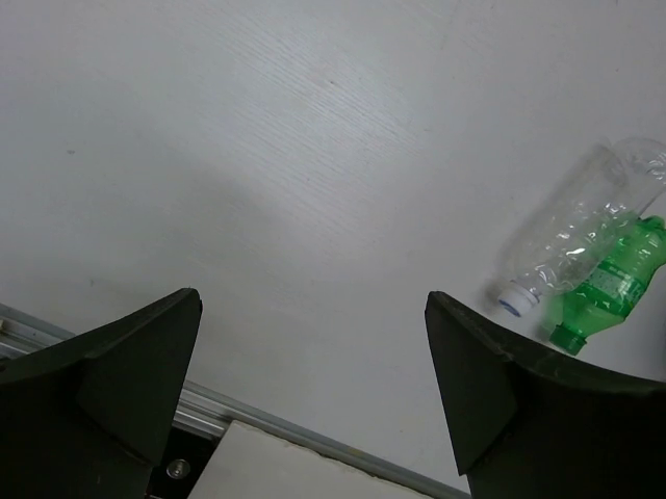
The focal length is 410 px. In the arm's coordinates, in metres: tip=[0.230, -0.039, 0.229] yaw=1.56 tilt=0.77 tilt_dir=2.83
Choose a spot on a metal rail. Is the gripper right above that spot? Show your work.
Metal rail: at (204, 413)
Where the gripper would land: (251, 235)
Offset right in the picture ≈ -0.048 m
Offset up in the picture ≈ -0.165 m
Picture right, in the arm's axes = (cos(yaw), sin(yaw)) = (cos(1.56), sin(1.56)) = (0.011, 1.000)
Picture up, in the arm's axes = (-sin(yaw), cos(yaw)) = (-1.000, 0.011)
Move = offset right × picture right + offset up × picture up = -0.048 × (0.011, 1.000) + (-0.165) × (-1.000, 0.011) = (0.164, -0.050) m
New position = tip + move = (0.230, -0.039) + (0.164, -0.050) = (0.394, -0.089) m
Length of the move = √(0.164² + (-0.050)²) = 0.171 m
Lined up (within 0.02 m)? 0.171 ≥ 0.02, so no
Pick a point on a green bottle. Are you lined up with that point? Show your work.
Green bottle: at (602, 301)
Where the gripper would land: (251, 235)
Offset right in the picture ≈ 0.334 m
Offset up in the picture ≈ -0.070 m
Picture right, in the arm's axes = (cos(yaw), sin(yaw)) = (cos(1.56), sin(1.56)) = (0.011, 1.000)
Picture up, in the arm's axes = (-sin(yaw), cos(yaw)) = (-1.000, 0.011)
Move = offset right × picture right + offset up × picture up = 0.334 × (0.011, 1.000) + (-0.070) × (-1.000, 0.011) = (0.074, 0.333) m
New position = tip + move = (0.230, -0.039) + (0.074, 0.333) = (0.304, 0.294) m
Length of the move = √(0.074² + 0.333²) = 0.341 m
Lined up (within 0.02 m)? 0.341 ≥ 0.02, so no
